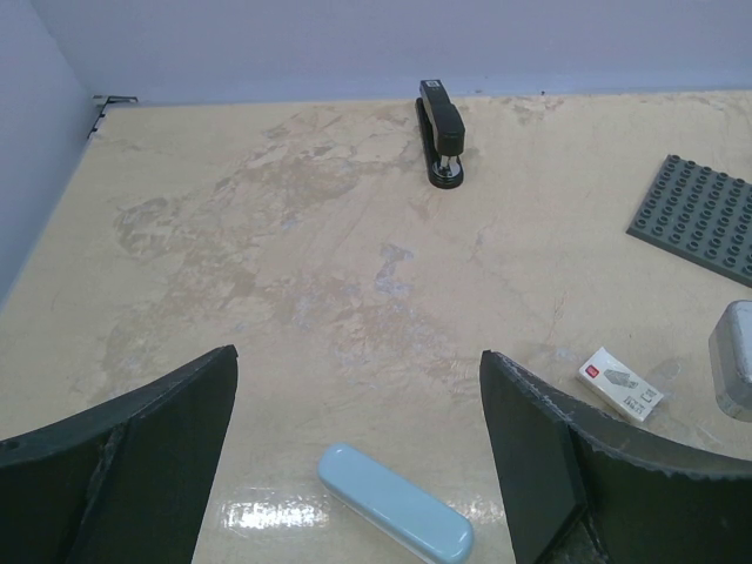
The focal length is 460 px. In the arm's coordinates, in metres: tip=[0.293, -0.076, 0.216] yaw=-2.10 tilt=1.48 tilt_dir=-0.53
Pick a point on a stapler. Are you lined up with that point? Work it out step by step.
Stapler: pixel (442, 128)
Spot straight below the gripper: (378, 482)
Error right in the picture ≈ 0.064 m
Error up in the picture ≈ 0.316 m
Picture right, in the arm's axes = (cos(yaw), sin(yaw)) = (cos(-2.10), sin(-2.10)) = (-0.505, -0.863)
Picture up, in the arm's axes = (-sin(yaw), cos(yaw)) = (0.863, -0.505)
Move = error right × picture right + error up × picture up = 0.064 × (-0.505, -0.863) + 0.316 × (0.863, -0.505) = (0.240, -0.215) m
Goal = tip + move = (0.293, -0.076) + (0.240, -0.215) = (0.533, -0.291) m
Distance to move = √(0.240² + (-0.215)²) = 0.322 m
Lined up (within 0.02 m)? 0.322 ≥ 0.02, so no
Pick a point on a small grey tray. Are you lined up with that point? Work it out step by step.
Small grey tray: pixel (693, 214)
Spot straight below the gripper: (378, 482)
Error right in the picture ≈ 0.307 m
Error up in the picture ≈ 0.246 m
Picture right, in the arm's axes = (cos(yaw), sin(yaw)) = (cos(-2.10), sin(-2.10)) = (-0.505, -0.863)
Picture up, in the arm's axes = (-sin(yaw), cos(yaw)) = (0.863, -0.505)
Move = error right × picture right + error up × picture up = 0.307 × (-0.505, -0.863) + 0.246 × (0.863, -0.505) = (0.057, -0.389) m
Goal = tip + move = (0.293, -0.076) + (0.057, -0.389) = (0.350, -0.465) m
Distance to move = √(0.057² + (-0.389)²) = 0.393 m
Lined up (within 0.02 m)? 0.393 ≥ 0.02, so no
